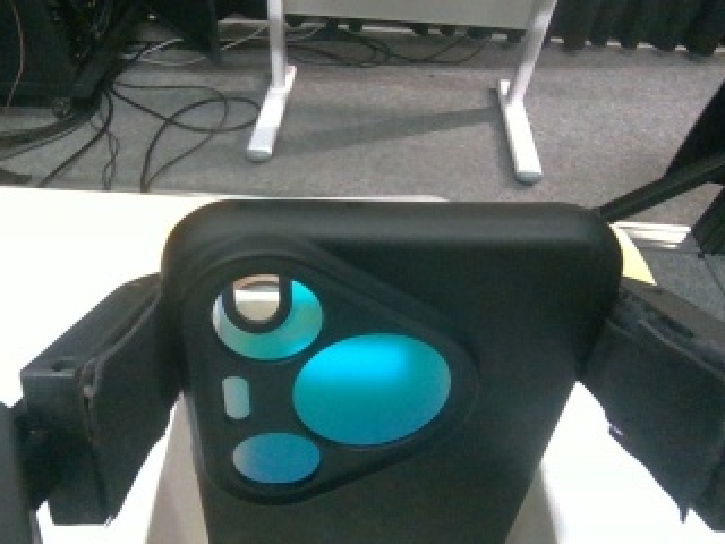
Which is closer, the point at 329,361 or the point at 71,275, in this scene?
the point at 329,361

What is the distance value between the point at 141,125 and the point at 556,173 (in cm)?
122.5

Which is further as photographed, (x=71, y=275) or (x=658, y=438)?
(x=71, y=275)

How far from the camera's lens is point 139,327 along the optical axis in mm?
74

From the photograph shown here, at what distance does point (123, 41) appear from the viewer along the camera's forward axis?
1.63 metres

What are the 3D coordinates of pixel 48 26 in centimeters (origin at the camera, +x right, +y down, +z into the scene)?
(-78.5, -61.6, 117.4)

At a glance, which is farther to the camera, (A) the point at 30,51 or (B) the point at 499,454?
(A) the point at 30,51

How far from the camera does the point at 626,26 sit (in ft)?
6.15

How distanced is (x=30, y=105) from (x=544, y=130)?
154.6cm

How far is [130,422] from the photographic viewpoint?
0.238ft

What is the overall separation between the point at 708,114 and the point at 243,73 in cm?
132.0

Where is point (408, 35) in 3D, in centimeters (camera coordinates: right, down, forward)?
(17.8, -91.7, 191.0)

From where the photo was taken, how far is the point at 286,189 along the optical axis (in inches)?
51.79

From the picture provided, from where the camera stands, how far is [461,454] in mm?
97

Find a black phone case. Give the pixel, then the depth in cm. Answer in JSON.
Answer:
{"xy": [386, 363], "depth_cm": 8.6}

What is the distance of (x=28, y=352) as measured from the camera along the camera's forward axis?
0.23m

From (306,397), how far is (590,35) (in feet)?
7.26

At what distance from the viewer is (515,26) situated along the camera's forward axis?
1.46 m
